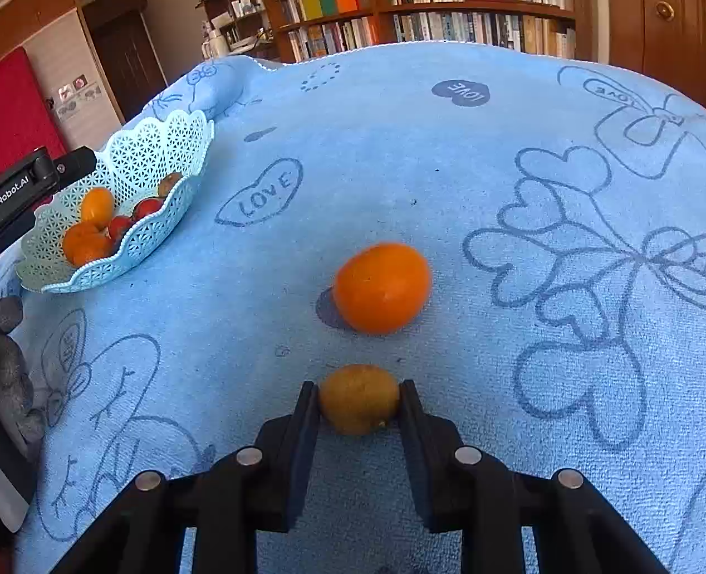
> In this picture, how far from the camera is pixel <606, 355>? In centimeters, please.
It's 11.4 centimeters away.
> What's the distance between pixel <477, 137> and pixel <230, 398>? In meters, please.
0.244 meters or so.
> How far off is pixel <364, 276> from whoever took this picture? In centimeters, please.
I'd say 13.4 centimeters.
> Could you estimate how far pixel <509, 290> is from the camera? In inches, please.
Around 5.8 inches.
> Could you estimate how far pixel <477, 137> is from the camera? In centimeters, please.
The depth is 23.6 centimeters.
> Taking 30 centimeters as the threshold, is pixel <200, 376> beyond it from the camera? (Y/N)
N
